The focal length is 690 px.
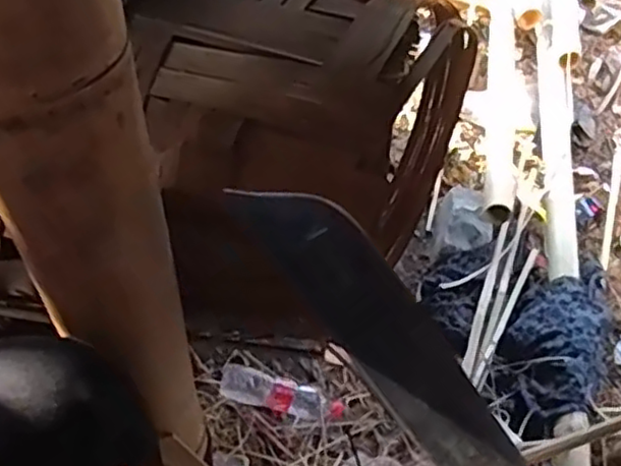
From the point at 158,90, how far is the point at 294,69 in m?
0.102

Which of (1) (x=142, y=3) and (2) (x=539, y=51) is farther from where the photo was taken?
(2) (x=539, y=51)

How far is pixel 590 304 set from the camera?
135.2 centimetres

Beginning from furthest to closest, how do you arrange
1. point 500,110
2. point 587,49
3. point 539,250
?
point 587,49 > point 500,110 > point 539,250

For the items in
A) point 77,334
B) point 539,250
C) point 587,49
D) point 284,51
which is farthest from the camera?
point 587,49

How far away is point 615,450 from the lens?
3.905 feet

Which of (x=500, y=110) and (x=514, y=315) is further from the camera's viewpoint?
(x=500, y=110)

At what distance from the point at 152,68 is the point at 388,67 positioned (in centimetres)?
17.5

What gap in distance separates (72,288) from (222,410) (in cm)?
88.9

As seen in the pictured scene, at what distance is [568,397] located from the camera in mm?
1238

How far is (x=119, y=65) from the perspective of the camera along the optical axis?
0.993 ft

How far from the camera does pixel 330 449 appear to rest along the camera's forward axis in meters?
1.222

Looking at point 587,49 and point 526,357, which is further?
point 587,49

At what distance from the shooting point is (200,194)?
0.487m

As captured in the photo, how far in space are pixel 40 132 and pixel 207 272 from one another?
0.235m

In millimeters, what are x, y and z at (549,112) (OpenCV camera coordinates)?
(615, -310, 1756)

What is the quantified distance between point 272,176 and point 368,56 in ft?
0.385

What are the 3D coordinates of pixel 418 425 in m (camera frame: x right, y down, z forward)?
(0.043, 0.077, 0.272)

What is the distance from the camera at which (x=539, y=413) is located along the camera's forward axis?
1.261 metres

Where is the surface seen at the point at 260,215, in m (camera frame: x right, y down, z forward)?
(-0.035, -0.013, 0.489)

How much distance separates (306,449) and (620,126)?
4.064 ft

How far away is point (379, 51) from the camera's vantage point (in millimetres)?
512

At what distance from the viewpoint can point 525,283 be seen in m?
1.462
